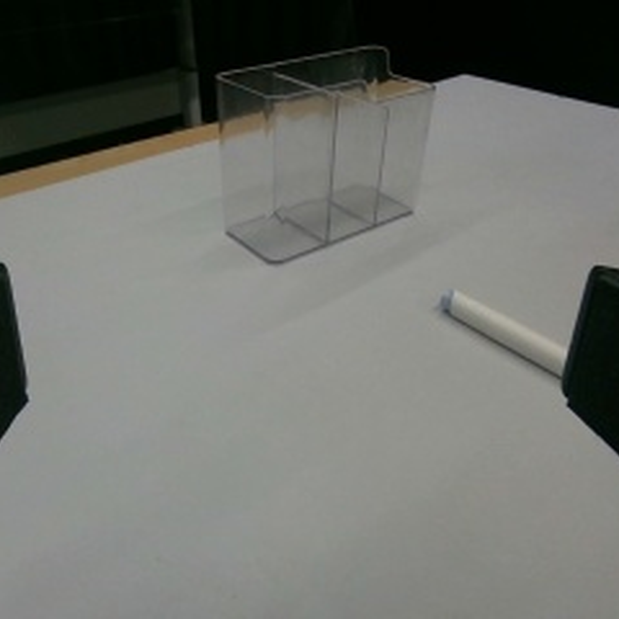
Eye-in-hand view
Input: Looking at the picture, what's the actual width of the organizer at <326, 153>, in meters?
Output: 0.134
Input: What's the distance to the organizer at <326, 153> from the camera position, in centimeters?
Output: 32.9
